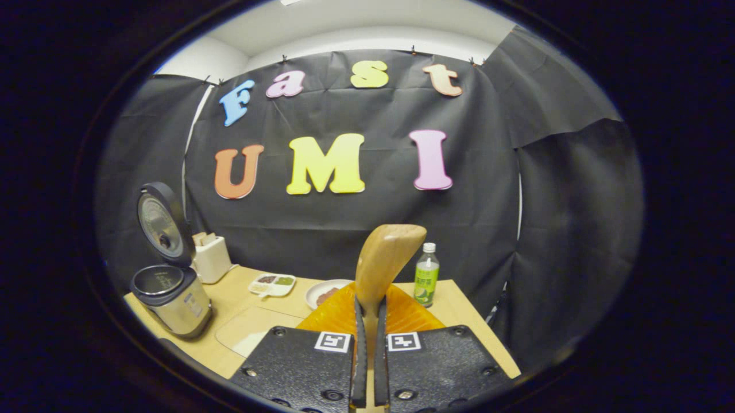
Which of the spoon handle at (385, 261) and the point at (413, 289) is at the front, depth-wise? The spoon handle at (385, 261)
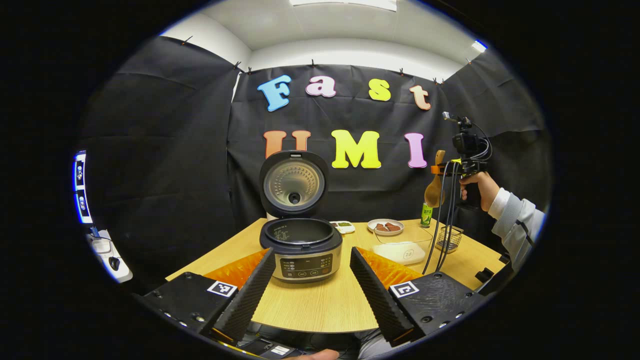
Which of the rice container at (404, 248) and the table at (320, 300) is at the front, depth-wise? The table
